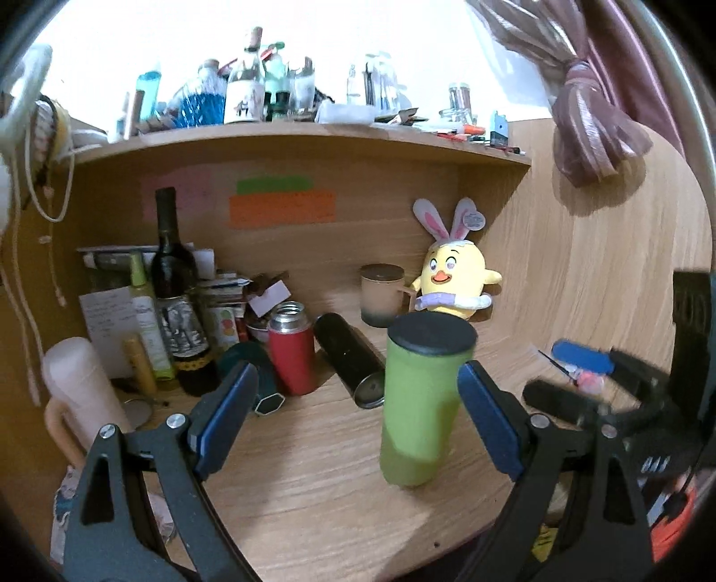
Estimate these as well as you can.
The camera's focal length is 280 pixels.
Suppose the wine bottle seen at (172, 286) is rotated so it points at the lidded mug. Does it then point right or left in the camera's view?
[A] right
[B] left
[A]
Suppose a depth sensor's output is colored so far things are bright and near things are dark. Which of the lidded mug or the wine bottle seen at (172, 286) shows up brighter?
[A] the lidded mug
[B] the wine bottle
[A]
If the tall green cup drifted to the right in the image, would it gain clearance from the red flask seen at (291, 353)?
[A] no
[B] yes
[B]
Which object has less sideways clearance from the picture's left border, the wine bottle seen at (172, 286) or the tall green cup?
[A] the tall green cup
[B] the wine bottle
[B]
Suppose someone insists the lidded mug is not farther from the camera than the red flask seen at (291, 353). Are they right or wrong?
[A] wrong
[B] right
[A]
